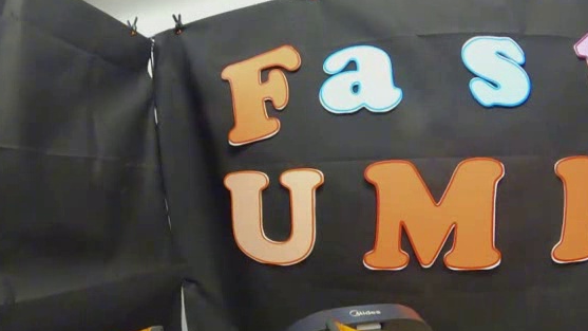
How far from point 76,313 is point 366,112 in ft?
3.291

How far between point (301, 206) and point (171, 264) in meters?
0.528

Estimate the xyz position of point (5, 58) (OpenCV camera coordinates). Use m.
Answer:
(-0.703, -0.331, 0.580)

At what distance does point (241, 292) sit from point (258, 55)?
92.6cm

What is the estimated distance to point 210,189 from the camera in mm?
1150

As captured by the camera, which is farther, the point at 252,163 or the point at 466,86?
the point at 252,163

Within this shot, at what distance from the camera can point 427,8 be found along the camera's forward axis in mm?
911

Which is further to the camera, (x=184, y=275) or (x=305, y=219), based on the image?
(x=184, y=275)

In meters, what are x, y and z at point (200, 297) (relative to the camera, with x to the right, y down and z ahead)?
(-0.327, 0.541, 1.097)

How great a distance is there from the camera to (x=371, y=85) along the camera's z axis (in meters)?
0.951

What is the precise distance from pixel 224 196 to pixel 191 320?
54.6 cm

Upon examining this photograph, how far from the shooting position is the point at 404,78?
3.003 feet

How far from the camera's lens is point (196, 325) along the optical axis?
1075 millimetres

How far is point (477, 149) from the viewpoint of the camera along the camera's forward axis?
0.816m

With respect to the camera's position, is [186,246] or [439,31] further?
[186,246]

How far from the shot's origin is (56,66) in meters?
0.754

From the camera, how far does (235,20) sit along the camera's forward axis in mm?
1152

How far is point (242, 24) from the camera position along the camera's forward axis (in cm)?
114.1

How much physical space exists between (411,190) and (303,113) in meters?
0.407

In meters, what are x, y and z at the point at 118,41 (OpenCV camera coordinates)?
(-0.616, -0.530, 1.042)

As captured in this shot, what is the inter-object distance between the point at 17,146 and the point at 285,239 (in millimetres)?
803
